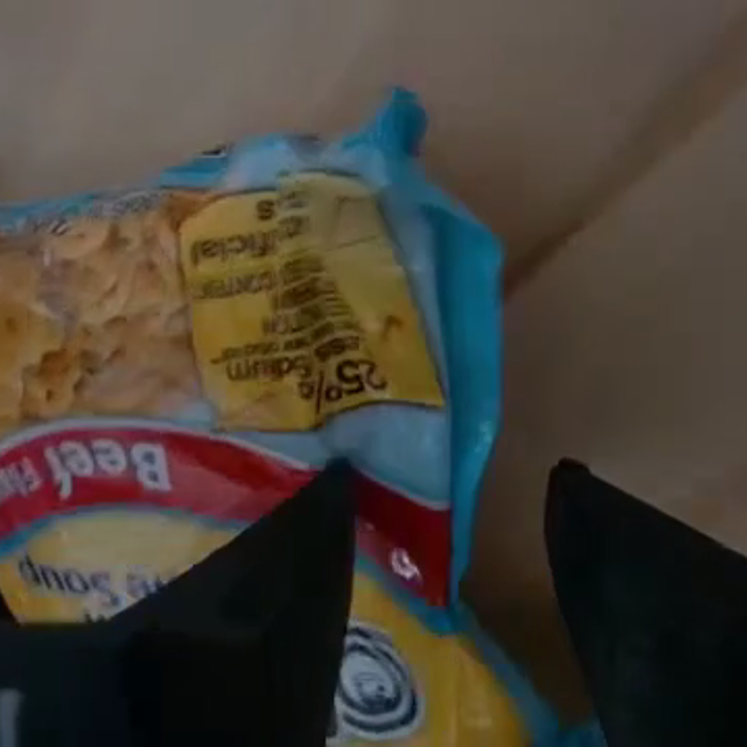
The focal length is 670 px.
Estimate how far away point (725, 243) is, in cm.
10.9
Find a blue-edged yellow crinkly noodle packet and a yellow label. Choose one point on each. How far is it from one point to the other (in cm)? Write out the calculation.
Blue-edged yellow crinkly noodle packet: at (181, 335), depth ≈ 11.0 cm
Yellow label: at (312, 349), depth ≈ 10.3 cm
Gap in the image plane ≈ 2.2 cm
Depth gap = 11.0 - 10.3 = 0.7 cm
Straight-line distance = √(gap in the image plane² + depth gap²) = √(2.2² + 0.7²) = 2.3 cm
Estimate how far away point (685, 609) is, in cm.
6.4
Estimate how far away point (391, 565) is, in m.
0.113
